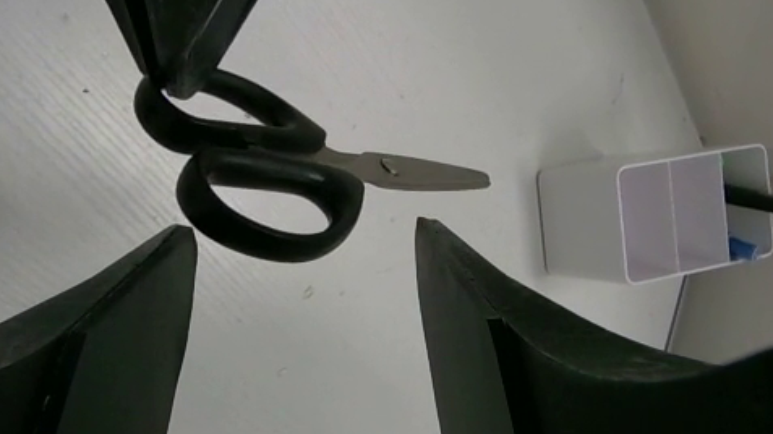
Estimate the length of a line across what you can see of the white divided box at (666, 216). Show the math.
Real size ≈ 18.4 cm
Opposite edges: (543, 227), (748, 209)
Size in the image = √((748 - 543)² + (227 - 209)²) = 206 px
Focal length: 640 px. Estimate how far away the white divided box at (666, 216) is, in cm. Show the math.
Depth = focal length × real size / size in the image = 640 × 18.4 / 206 = 57.2 cm
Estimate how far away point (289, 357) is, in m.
0.360
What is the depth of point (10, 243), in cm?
26.6
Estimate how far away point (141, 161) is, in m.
0.307
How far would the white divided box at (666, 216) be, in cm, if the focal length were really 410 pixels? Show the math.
Depth = focal length × real size / size in the image = 410 × 18.4 / 206 = 36.6 cm
